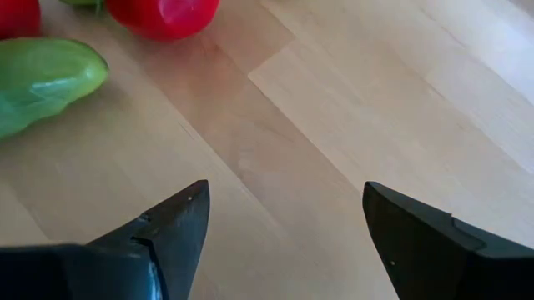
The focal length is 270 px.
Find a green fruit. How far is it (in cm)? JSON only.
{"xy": [52, 67], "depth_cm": 13.2}
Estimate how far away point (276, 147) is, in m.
0.164
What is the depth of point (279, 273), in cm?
14.4
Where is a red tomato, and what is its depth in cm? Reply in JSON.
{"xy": [163, 20], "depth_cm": 14.4}
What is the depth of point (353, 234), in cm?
15.3
